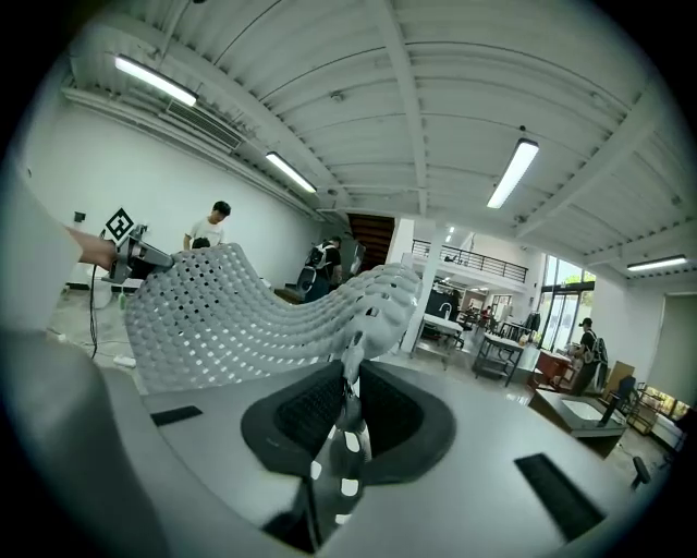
Q: Identify the one closer to the camera: the point at x=293, y=251 or the point at x=479, y=372.
(A) the point at x=293, y=251
(B) the point at x=479, y=372
A: B
Q: Report the depth value at the point at x=392, y=210.
(A) 1.52 metres
(B) 3.22 metres
A: B
Q: If I'm looking through this camera, how far away is the point at x=291, y=140?
(A) 0.98 metres
(B) 1.81 metres
(C) 0.53 metres
(D) 3.34 metres
A: B
Q: Which lies at a shorter distance from the camera: the point at x=484, y=184 or the point at x=307, y=242?
(A) the point at x=484, y=184
(B) the point at x=307, y=242
A: A
